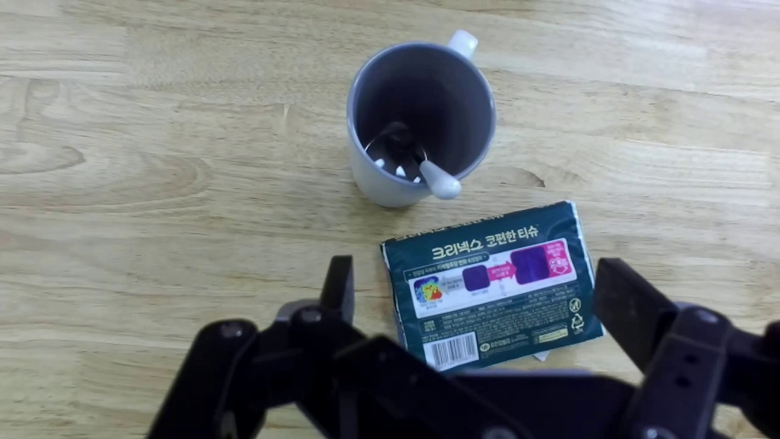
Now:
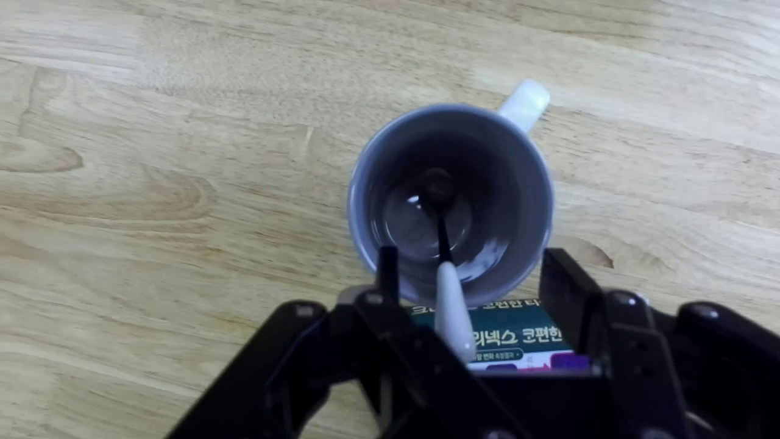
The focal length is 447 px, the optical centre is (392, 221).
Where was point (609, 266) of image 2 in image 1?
[541, 185]
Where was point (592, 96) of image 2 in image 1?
[506, 57]
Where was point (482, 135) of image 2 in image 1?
[435, 69]
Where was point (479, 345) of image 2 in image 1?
[453, 254]
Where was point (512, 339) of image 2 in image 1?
[478, 245]
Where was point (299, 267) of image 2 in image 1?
[293, 222]
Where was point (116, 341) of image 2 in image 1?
[134, 312]
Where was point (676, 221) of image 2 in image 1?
[584, 144]
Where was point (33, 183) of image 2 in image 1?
[37, 181]
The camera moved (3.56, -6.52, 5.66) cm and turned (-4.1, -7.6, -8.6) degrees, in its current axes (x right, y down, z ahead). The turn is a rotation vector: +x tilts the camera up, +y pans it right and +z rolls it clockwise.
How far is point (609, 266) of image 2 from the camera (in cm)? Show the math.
Match in image 1: (541, 185)
Lens distortion: small
With the camera's turn undone = (541, 185) rotated by (4.1, 7.6, 8.6) degrees = (618, 179)
Disparity in y = 179 − 266 = -87 px
Pixels from centre = 179 − 221 = -42 px
Depth = (focal length × move down − pixels from centre × move ahead) ÷ disparity = (447 × (-6.52) − (-42) × 5.66) ÷ (-87) = (-2914.44 − (-237.72)) ÷ (-87) = -2676.72 ÷ (-87) = 30.8 cm
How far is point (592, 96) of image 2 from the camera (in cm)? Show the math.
Match in image 1: (506, 57)
Lens distortion: small
With the camera's turn undone = (506, 57) rotated by (4.1, 7.6, 8.6) degrees = (604, 36)
Disparity in y = 36 − 96 = -60 px
Pixels from centre = 36 − 221 = -185 px
Depth = (focal length × move down − pixels from centre × move ahead) ÷ disparity = (447 × (-6.52) − (-185) × 5.66) ÷ (-60) = (-2914.44 − (-1047.1)) ÷ (-60) = -1867.34 ÷ (-60) = 31.1 cm
